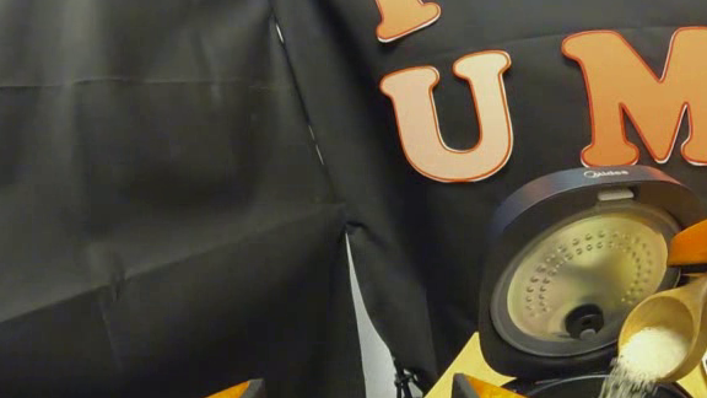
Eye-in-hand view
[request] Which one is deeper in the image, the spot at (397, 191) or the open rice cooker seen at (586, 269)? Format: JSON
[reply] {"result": "spot at (397, 191)"}
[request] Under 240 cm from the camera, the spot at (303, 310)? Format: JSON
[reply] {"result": true}
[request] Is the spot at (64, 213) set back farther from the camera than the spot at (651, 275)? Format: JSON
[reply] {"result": true}
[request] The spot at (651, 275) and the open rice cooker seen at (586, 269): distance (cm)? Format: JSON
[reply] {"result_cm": 7.8}
